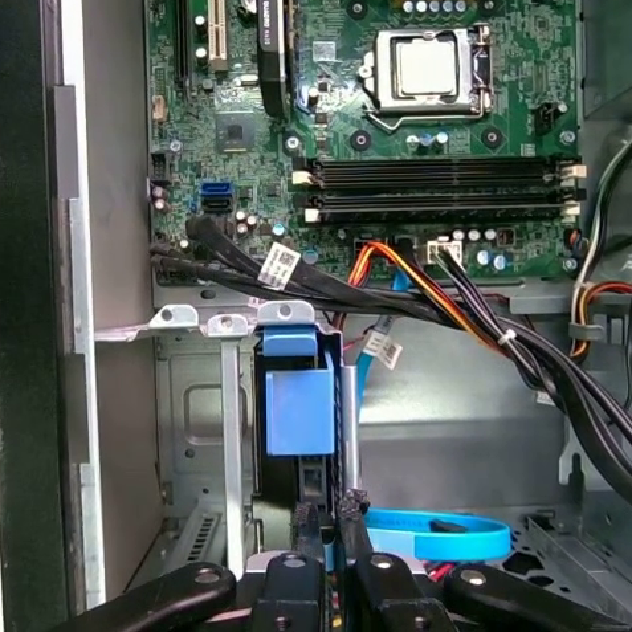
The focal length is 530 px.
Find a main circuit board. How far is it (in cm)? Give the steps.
Position in the image: (213, 134)
Edge pixels: (150, 137), (577, 137)
Apparent size = 577 - 150 = 427 px
True size ≈ 24.4 cm
Distance from the camera = focal length × true size / apparent size = 530 × 24.4 / 427 = 30.3 cm
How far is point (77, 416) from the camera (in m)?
0.15
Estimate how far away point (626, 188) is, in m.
0.30
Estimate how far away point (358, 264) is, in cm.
26.9
